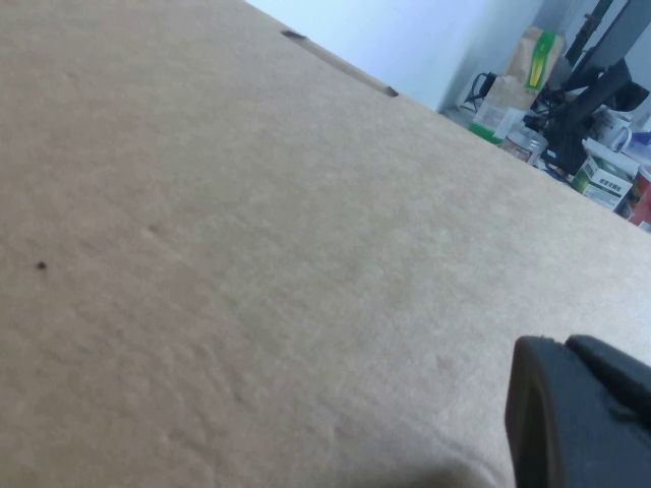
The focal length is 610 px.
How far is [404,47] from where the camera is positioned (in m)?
0.928

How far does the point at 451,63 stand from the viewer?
3.757 ft

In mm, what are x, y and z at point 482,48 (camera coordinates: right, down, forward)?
(328, -409, 1250)

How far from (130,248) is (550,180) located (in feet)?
0.667

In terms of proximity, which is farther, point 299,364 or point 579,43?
point 579,43

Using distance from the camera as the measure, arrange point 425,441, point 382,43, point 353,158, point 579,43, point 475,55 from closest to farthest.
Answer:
point 425,441 < point 353,158 < point 382,43 < point 475,55 < point 579,43

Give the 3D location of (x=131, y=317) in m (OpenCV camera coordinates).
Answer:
(-0.044, 0.016, 0.143)

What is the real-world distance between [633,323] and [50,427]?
18.2 centimetres

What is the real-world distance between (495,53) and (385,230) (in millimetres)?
1277

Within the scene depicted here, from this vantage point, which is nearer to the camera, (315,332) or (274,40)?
(315,332)

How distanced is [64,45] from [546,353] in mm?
212

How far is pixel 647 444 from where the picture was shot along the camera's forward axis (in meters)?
0.078

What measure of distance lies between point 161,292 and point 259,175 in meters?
0.070

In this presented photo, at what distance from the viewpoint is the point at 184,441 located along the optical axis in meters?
0.123

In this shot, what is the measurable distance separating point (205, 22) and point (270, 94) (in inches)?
2.71

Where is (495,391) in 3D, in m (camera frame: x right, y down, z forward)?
(0.046, 0.037, 0.162)

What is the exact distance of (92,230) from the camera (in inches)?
6.38

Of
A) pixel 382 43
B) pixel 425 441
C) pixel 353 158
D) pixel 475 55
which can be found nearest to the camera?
pixel 425 441

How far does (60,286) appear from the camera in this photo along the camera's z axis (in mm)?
144

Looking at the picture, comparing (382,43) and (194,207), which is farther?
(382,43)

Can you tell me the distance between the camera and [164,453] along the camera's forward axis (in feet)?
0.391

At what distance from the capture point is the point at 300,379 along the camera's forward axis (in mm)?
144

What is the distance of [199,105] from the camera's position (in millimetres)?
235
